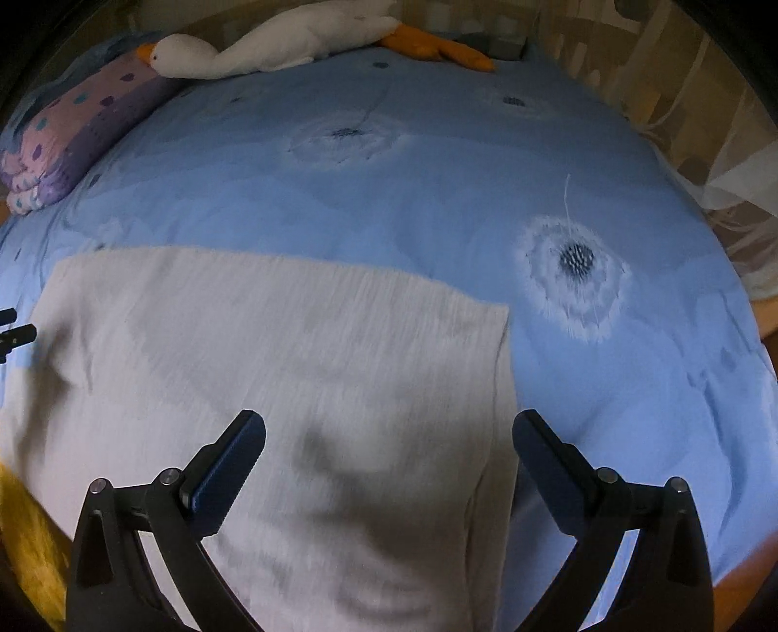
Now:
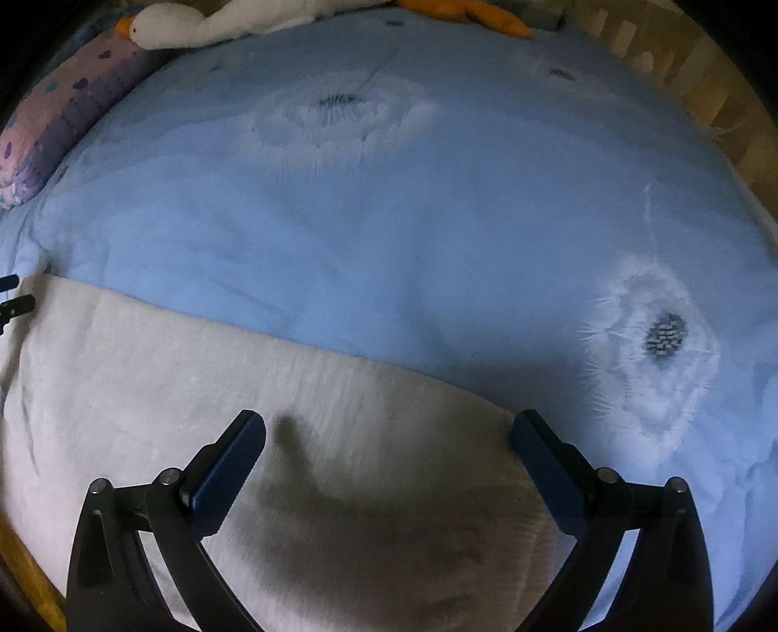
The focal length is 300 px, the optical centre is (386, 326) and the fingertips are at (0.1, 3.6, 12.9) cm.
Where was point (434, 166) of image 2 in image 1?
[413, 173]
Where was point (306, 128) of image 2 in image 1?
[327, 151]
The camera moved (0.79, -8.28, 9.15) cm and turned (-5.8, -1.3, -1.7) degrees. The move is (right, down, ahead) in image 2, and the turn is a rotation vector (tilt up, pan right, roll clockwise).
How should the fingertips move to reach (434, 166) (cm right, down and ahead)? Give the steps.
Same point in image 1: (413, 173)
Lens distortion: too large to triangulate
Depth ≈ 17.2 cm
Right of the camera ≈ 3.1 cm
Down from the camera ≈ -10.3 cm
From the fingertips = (right, down, depth) − fingertips = (3.1, -10.3, 17.2) − (0.1, 3.6, 12.9) = (3.0, -13.9, 4.3) cm
Is that point where the fingertips would close? no
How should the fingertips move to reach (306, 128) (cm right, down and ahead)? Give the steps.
Same point in image 1: (327, 151)
Lens distortion: too large to triangulate
Depth ≈ 19.7 cm
Right of the camera ≈ -6.5 cm
Down from the camera ≈ -16.0 cm
From the fingertips = (right, down, depth) − fingertips = (-6.5, -16.0, 19.7) − (0.1, 3.6, 12.9) = (-6.6, -19.6, 6.8) cm
Is that point where the fingertips would close? no
